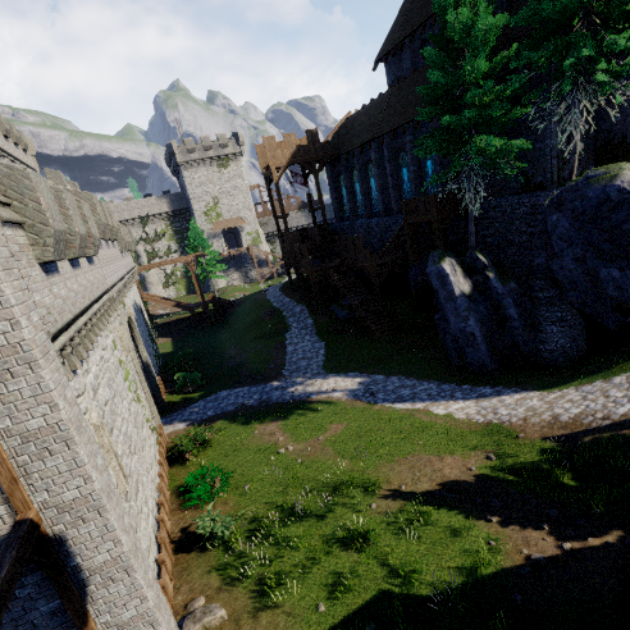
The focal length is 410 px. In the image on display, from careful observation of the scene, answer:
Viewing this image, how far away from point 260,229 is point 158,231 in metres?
16.5

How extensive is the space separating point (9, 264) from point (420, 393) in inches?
685

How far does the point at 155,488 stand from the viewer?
1527 cm

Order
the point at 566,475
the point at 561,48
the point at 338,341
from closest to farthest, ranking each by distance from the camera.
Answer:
the point at 566,475 → the point at 561,48 → the point at 338,341

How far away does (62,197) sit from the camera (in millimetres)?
11308

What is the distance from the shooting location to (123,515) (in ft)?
27.6

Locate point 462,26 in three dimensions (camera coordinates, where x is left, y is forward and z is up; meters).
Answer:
(-6.19, 17.83, 11.91)

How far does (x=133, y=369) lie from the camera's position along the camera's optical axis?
19.7m

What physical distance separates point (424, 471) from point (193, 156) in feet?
208

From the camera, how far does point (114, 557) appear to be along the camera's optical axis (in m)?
7.83

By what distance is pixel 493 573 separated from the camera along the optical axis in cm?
967

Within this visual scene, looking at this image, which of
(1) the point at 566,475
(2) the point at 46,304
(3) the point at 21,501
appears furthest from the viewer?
(1) the point at 566,475

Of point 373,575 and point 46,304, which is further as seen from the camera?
point 373,575

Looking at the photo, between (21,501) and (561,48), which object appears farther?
(561,48)

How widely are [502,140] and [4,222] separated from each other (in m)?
19.0

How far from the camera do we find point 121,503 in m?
8.52

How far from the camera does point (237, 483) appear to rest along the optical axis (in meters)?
16.2

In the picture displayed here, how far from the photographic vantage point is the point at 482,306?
69.0ft

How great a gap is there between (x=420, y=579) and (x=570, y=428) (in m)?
8.13

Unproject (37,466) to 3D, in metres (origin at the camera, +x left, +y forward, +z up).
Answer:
(4.84, 7.17, -2.68)

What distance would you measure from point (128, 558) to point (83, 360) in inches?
230

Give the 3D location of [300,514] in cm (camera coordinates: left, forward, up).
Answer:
(47, 1307, -661)

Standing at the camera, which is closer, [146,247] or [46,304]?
[46,304]
